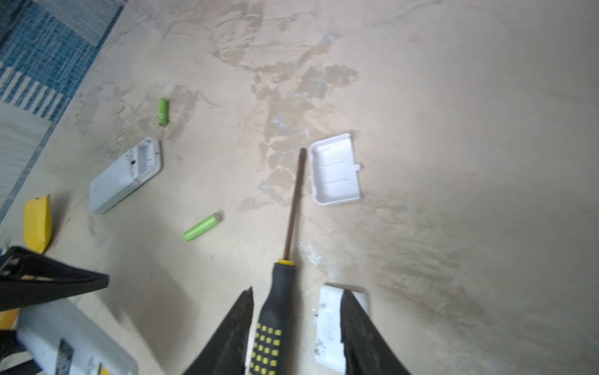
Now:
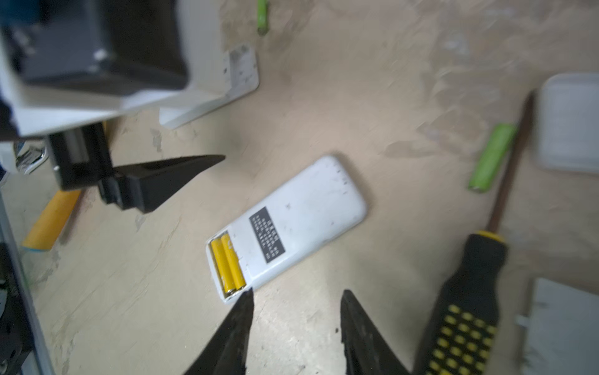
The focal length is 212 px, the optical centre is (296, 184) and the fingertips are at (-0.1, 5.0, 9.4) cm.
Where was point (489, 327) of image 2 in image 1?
[278, 332]
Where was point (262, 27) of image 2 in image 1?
[162, 121]
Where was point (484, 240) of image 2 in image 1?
[281, 267]
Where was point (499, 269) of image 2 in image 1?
[294, 285]
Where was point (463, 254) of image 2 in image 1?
[271, 280]
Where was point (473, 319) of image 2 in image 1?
[267, 329]
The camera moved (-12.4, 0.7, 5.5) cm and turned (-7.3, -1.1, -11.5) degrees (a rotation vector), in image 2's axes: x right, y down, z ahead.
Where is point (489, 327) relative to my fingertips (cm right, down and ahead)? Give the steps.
Match in image 1: (278, 332)
Lens distortion: small
With the camera's turn undone = (278, 332) rotated by (7.3, 1.1, 11.5) degrees = (259, 289)
Shift in x = 259 - 489 = -230 px
Pixels from centre = 259 - 296 = -37 px
Depth = (focal length × move right - pixels from centre × move ahead) / shift = (212 × (-12.4) - (-37) × 5.5) / (-230) = (-2628.8 - (-203.5)) / (-230) = -2425.3 / (-230) = 10.5 cm
Right of the camera ≈ 9.6 cm
Down from the camera ≈ 6.6 cm
From the fingertips = (right, down, depth) - fingertips = (9.6, 6.6, 10.5) - (-0.1, 5.0, 9.4) = (9.7, 1.6, 1.1) cm
Between the fingers? no
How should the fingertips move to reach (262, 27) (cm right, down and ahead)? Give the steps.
Match in image 1: (162, 121)
Lens distortion: small
With the camera's turn undone = (162, 121) rotated by (7.3, 1.1, 11.5) degrees = (179, 65)
Shift in x = 179 - 262 = -83 px
Pixels from centre = 179 - 296 = -117 px
Depth = (focal length × move right - pixels from centre × move ahead) / shift = (212 × (-12.4) - (-117) × 5.5) / (-83) = (-2628.8 - (-643.5)) / (-83) = -1985.3 / (-83) = 23.9 cm
Right of the camera ≈ -3.9 cm
Down from the camera ≈ -16.6 cm
From the fingertips = (right, down, depth) - fingertips = (-3.9, -16.6, 23.9) - (-0.1, 5.0, 9.4) = (-3.8, -21.6, 14.5) cm
Between the fingers? no
